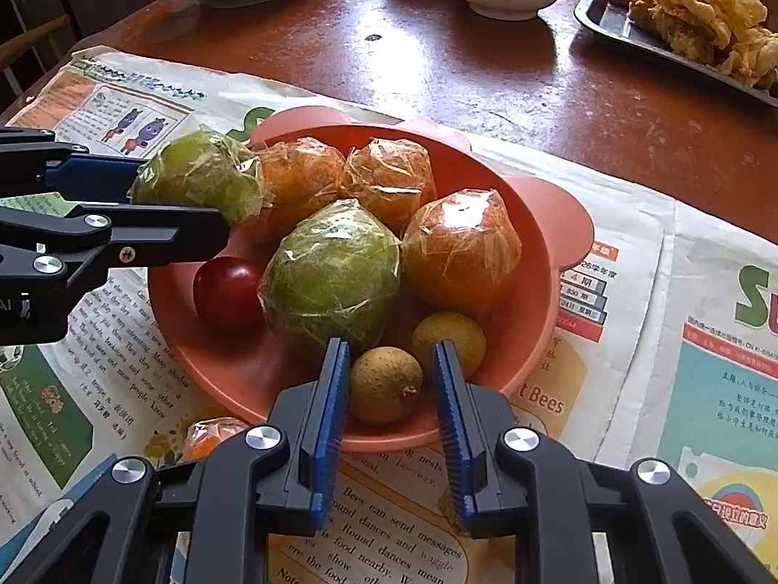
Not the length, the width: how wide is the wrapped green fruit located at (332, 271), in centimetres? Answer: 4.1 cm
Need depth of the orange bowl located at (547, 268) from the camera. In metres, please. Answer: 0.144 m
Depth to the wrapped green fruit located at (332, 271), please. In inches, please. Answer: 5.2 in
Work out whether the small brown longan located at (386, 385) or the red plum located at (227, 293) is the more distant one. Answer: the red plum
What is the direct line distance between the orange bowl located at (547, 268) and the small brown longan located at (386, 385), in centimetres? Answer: 6.7 cm
